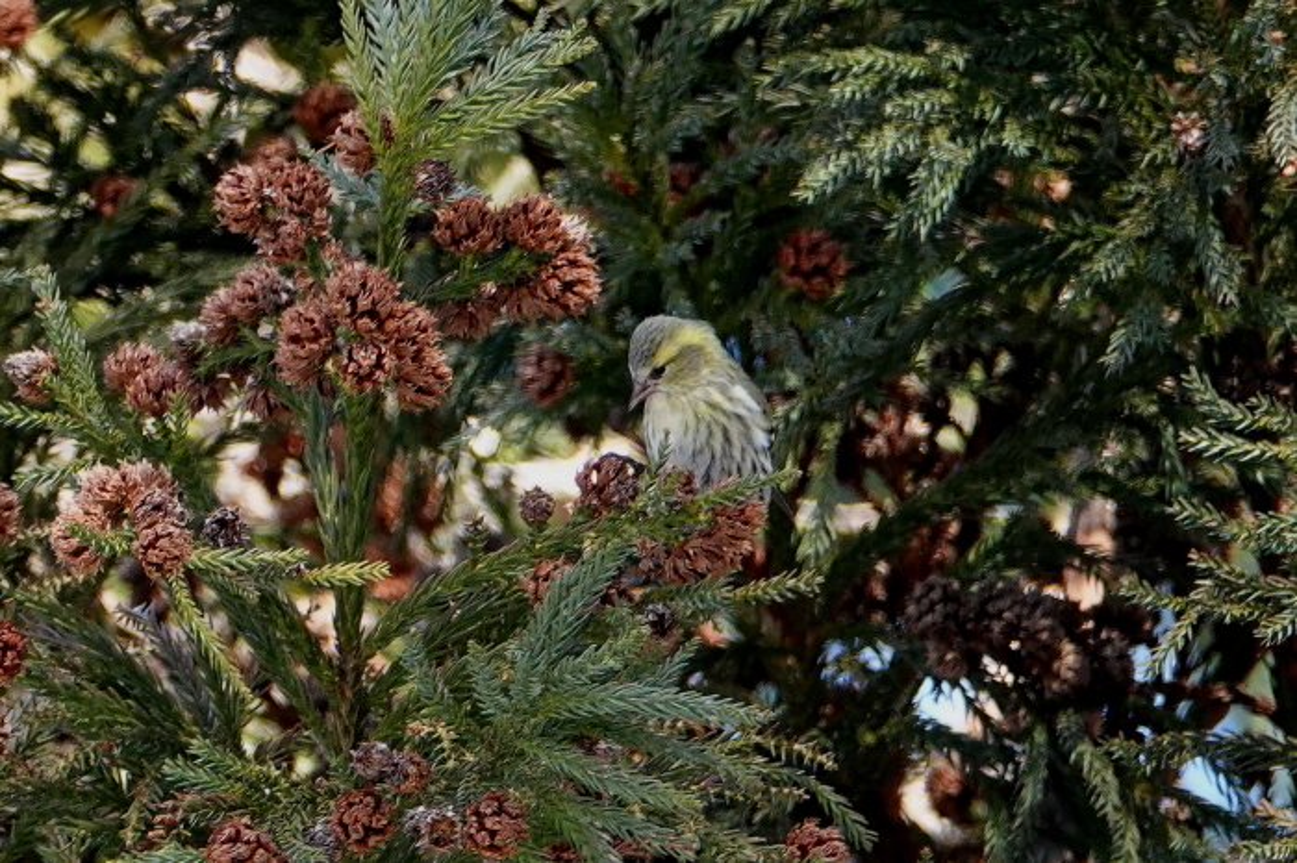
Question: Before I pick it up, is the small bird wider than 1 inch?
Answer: Yes

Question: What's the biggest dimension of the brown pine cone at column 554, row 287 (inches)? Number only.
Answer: 1.2

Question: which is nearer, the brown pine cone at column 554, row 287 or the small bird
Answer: brown pine cone

